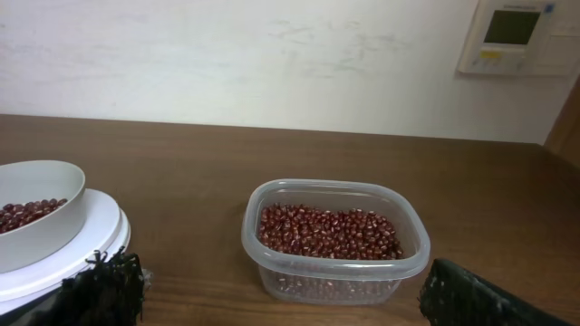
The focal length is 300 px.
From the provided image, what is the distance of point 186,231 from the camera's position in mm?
345

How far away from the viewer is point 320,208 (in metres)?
0.320

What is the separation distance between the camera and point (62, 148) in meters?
0.502

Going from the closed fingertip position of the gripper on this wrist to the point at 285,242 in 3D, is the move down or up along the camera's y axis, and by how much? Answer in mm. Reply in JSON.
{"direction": "down", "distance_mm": 39}

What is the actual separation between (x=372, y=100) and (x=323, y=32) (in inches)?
6.47

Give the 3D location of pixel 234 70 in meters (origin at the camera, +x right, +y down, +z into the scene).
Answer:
(-0.103, -0.179, 0.569)

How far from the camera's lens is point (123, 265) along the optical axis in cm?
8.7

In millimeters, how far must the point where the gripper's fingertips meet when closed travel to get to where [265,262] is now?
138

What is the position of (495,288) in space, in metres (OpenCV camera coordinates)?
(0.051, 0.031, 0.072)

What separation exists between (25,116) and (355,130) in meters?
0.693

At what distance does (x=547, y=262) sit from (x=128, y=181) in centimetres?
54.4

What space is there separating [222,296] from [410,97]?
51.2 cm

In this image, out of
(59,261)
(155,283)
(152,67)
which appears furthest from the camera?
(152,67)

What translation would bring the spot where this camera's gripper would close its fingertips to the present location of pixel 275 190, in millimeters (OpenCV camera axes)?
(-13, -6, 212)

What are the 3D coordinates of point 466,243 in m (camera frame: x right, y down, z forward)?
(0.216, 0.098, 0.354)

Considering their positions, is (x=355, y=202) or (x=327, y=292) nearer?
(x=327, y=292)

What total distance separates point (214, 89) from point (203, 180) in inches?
9.05

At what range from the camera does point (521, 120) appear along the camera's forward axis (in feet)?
2.010

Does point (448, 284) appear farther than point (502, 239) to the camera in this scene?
No

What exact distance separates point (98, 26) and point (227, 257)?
1.639ft

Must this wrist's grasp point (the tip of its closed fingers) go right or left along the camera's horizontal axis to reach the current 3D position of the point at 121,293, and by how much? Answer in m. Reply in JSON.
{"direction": "left", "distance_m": 0.048}

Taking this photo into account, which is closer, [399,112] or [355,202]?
[355,202]

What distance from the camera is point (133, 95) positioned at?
1.952 ft

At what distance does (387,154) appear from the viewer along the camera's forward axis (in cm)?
54.9

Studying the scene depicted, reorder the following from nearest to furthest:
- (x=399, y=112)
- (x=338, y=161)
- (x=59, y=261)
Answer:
(x=59, y=261)
(x=338, y=161)
(x=399, y=112)

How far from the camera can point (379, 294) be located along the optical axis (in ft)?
0.842

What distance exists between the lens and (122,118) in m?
0.620
